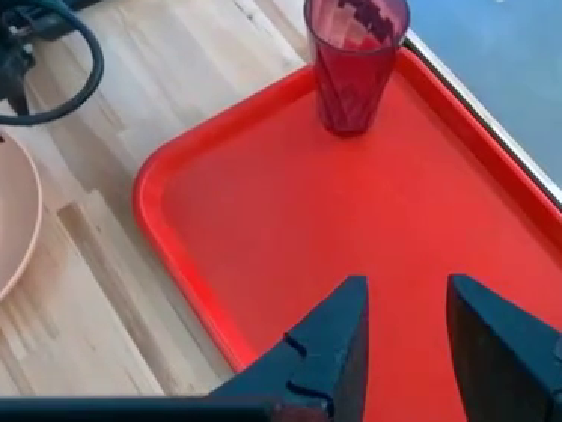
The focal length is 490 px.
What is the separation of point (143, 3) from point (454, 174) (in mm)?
430

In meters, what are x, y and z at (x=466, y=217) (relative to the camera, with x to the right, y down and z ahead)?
(0.200, 0.007, 0.504)

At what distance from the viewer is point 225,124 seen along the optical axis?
54.2cm

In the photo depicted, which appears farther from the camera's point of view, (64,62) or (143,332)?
(64,62)

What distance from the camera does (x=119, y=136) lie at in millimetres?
565

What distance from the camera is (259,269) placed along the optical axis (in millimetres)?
498

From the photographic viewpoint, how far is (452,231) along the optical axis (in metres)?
0.499

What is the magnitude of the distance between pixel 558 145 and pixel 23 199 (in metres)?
1.506

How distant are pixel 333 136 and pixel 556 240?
0.269 m

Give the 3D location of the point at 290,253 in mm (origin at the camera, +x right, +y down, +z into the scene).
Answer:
(11, 44, 502)

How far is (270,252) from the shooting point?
0.504 meters

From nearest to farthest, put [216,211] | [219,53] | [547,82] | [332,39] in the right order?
[332,39] < [216,211] < [219,53] < [547,82]

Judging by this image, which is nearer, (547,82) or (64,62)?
(64,62)

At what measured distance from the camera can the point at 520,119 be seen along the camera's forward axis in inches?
59.80

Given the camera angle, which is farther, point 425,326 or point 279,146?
point 279,146

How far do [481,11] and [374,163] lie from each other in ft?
4.888

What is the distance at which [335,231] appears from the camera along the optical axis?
1.666ft

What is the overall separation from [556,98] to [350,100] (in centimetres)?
141.0

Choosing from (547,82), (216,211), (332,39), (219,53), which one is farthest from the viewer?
(547,82)

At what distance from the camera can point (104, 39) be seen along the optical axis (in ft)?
2.019

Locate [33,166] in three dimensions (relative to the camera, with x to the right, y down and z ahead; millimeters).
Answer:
(-235, -43, 519)

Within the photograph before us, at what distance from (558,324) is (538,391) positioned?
0.478 m

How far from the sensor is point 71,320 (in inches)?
19.44
